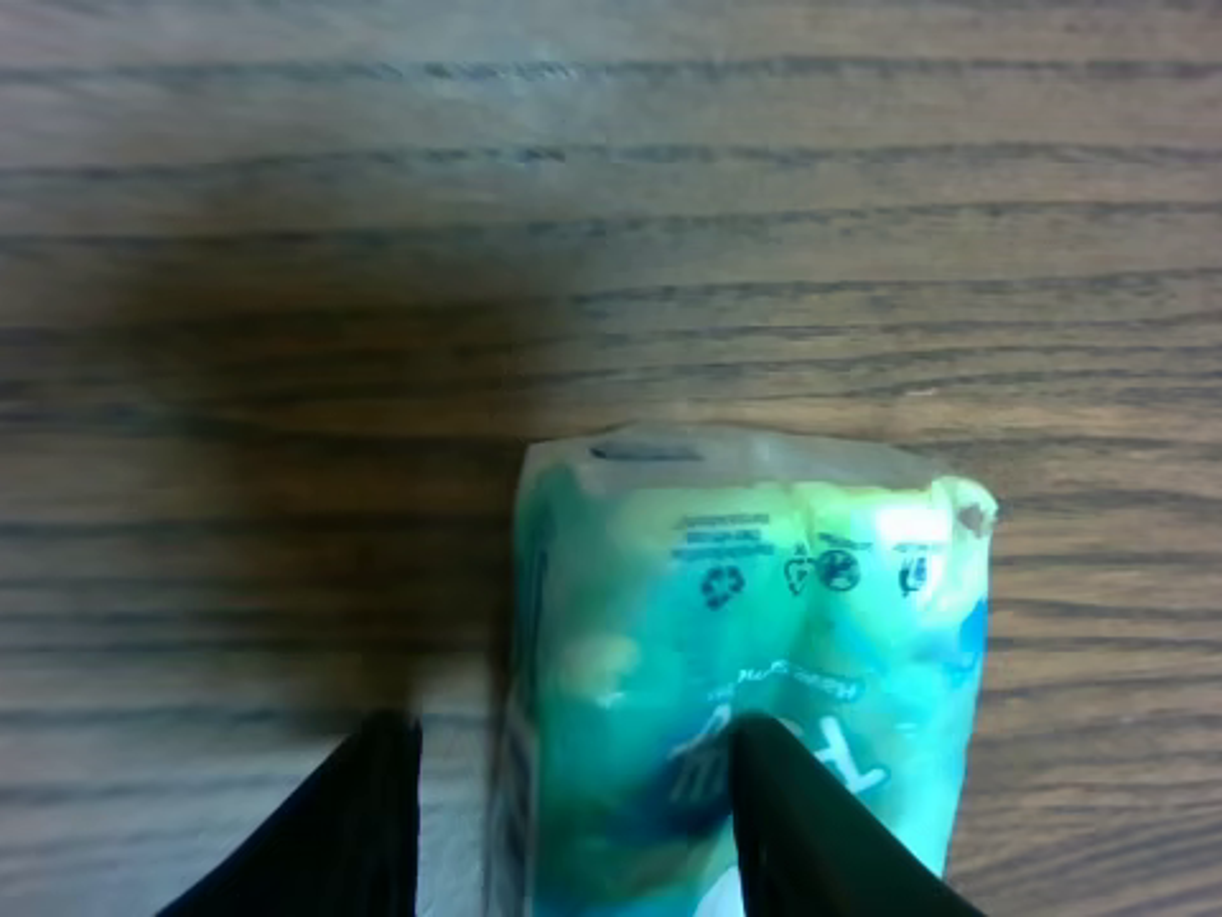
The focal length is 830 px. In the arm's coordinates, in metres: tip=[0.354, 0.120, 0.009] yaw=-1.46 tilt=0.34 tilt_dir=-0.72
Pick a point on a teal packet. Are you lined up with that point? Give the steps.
Teal packet: at (754, 564)
Where the gripper would land: (596, 757)
Offset right in the picture ≈ 0.012 m
Offset up in the picture ≈ 0.028 m
Picture right, in the arm's axes = (cos(yaw), sin(yaw)) = (cos(-1.46), sin(-1.46)) = (0.111, -0.994)
Picture up, in the arm's axes = (-sin(yaw), cos(yaw)) = (0.994, 0.111)
Move = offset right × picture right + offset up × picture up = 0.012 × (0.111, -0.994) + 0.028 × (0.994, 0.111) = (0.029, -0.009) m
Goal = tip + move = (0.354, 0.120) + (0.029, -0.009) = (0.383, 0.111) m
Distance to move = √(0.029² + (-0.009)²) = 0.030 m
Lined up (within 0.02 m)? 0.030 ≥ 0.02, so no
